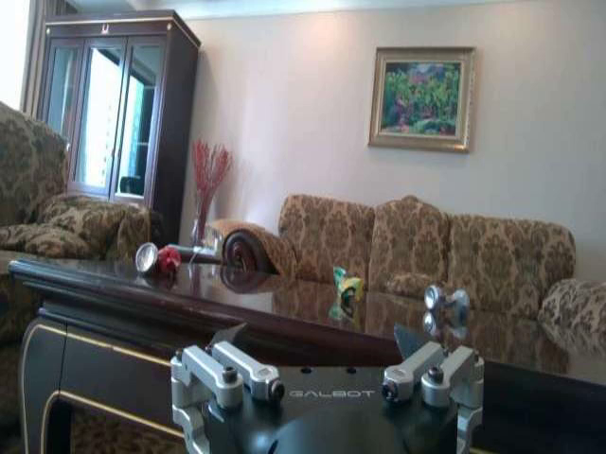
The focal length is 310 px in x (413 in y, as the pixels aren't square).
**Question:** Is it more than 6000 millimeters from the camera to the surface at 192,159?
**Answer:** No

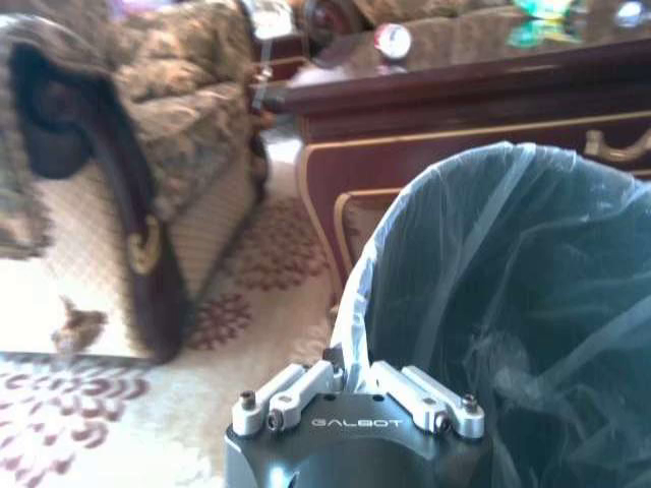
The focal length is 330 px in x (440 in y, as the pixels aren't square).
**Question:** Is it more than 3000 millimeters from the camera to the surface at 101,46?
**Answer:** No

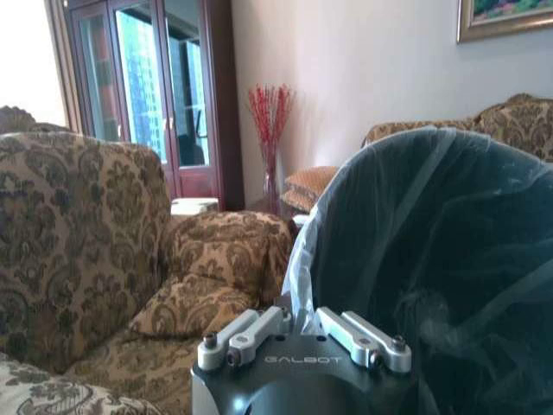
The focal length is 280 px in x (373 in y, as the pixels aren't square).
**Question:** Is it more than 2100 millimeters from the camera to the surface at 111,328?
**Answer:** No

